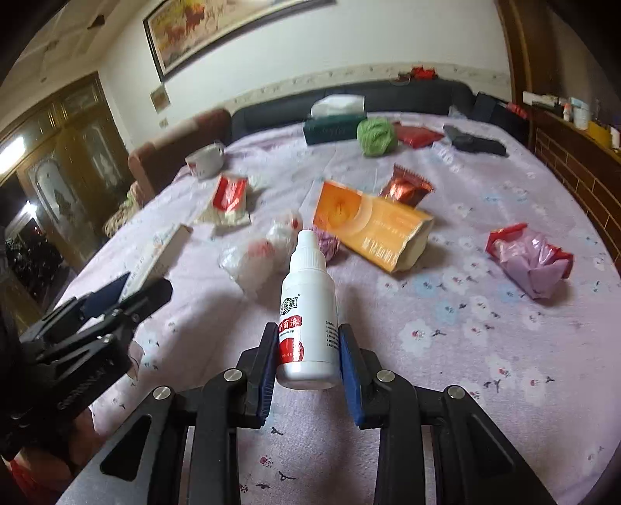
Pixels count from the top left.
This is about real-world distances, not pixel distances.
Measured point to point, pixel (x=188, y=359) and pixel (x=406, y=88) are 160.3 centimetres apart.
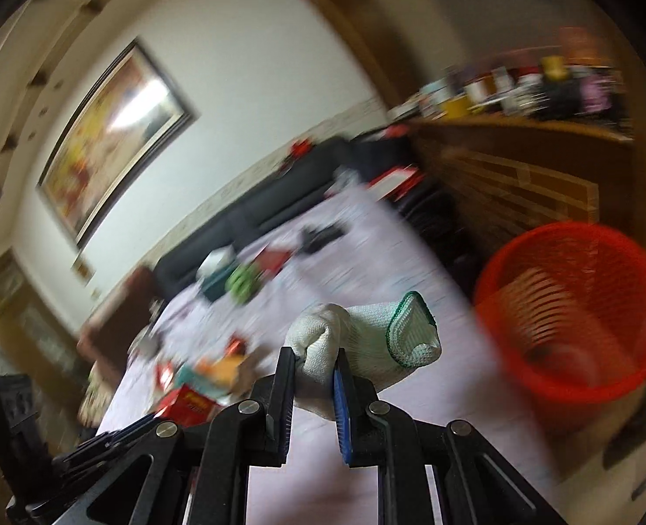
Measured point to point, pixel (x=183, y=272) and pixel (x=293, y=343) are 201.5 centimetres apart.
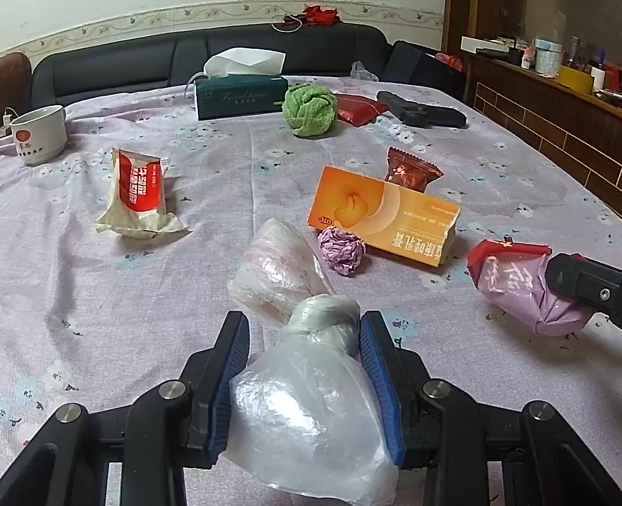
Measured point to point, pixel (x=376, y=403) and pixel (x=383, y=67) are 156.4 centimetres apart.
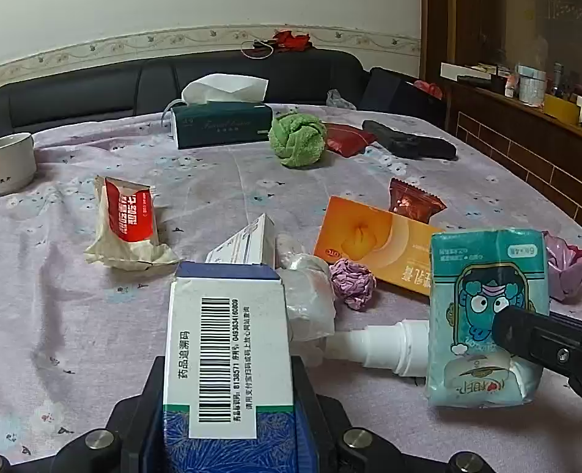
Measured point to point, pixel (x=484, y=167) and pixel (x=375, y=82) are 100.8 centimetres apart.
